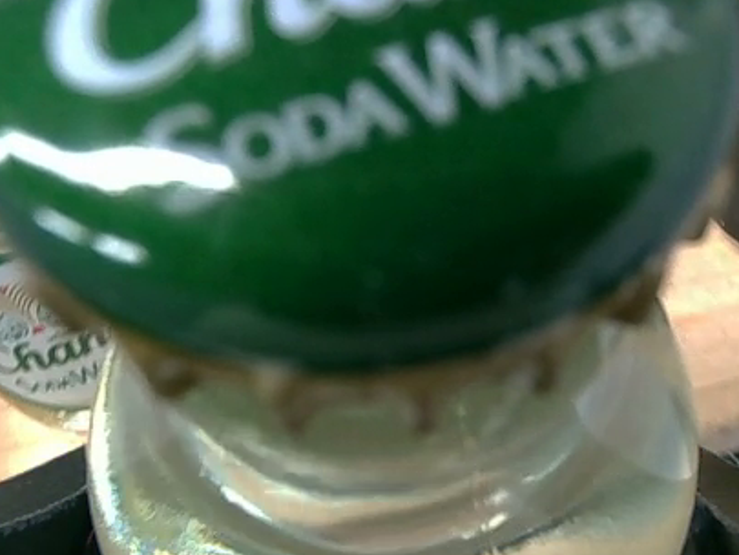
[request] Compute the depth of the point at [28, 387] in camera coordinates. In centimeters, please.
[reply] About 18.0 centimeters.
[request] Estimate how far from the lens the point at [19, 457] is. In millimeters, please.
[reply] About 217 millimeters.
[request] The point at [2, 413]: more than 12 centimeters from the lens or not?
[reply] Yes.
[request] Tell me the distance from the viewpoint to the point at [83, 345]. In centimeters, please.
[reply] About 17.3 centimeters.
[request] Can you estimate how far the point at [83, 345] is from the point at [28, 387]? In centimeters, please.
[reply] About 2.0 centimeters.
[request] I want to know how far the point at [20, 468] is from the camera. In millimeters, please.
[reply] About 213 millimeters.
